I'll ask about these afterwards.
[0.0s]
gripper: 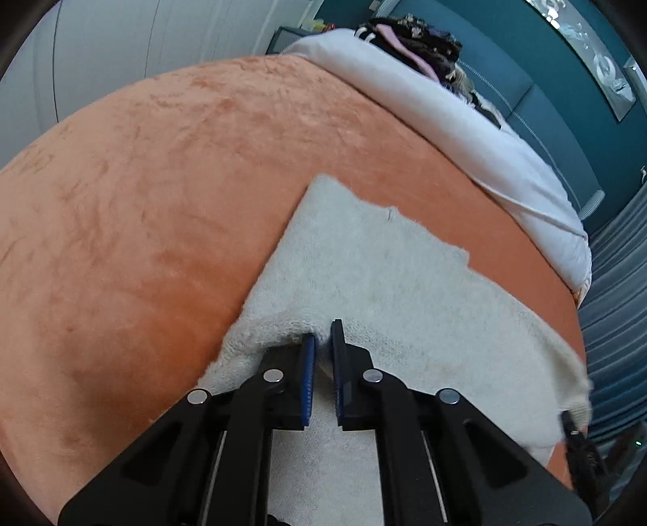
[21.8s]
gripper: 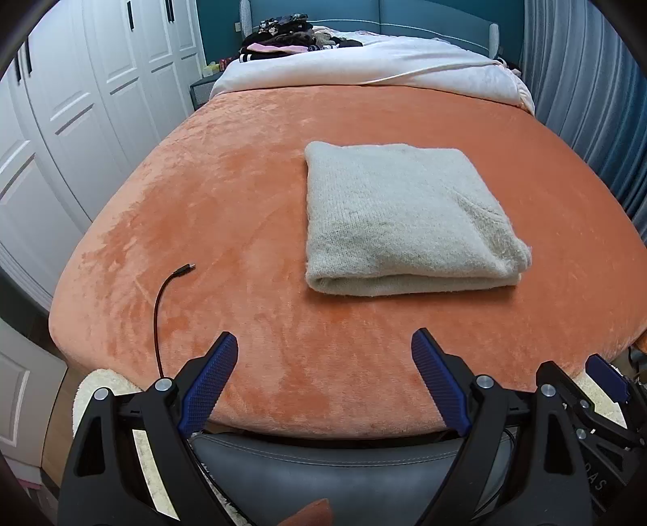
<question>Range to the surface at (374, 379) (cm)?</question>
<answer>The depth is 18.0cm.</answer>
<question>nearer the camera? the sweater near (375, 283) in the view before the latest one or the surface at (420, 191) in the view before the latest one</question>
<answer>The sweater near (375, 283) in the view before the latest one is closer.</answer>
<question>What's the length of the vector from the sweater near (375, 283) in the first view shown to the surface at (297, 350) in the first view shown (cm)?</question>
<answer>That's roughly 11.4cm.</answer>
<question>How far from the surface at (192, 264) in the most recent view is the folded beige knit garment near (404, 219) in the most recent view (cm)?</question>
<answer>It comes to 22.9cm.</answer>
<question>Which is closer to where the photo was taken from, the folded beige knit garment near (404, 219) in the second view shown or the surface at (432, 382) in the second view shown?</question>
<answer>That would be the surface at (432, 382) in the second view shown.</answer>
